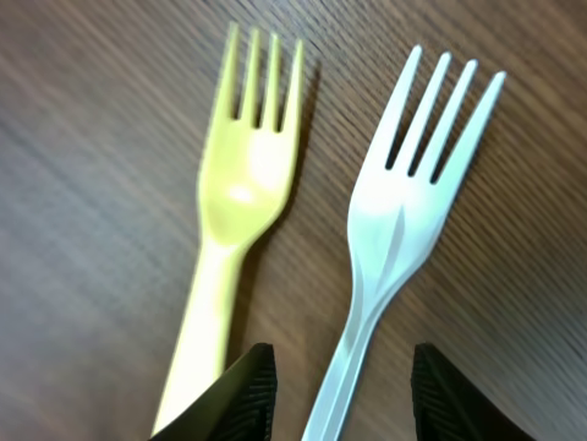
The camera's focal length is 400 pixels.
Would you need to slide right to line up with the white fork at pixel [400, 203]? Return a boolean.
true
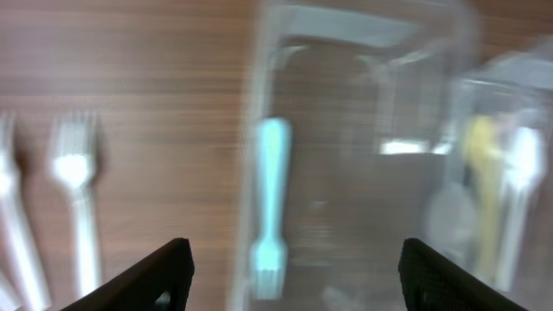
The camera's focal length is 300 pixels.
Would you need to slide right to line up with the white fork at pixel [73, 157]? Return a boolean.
false
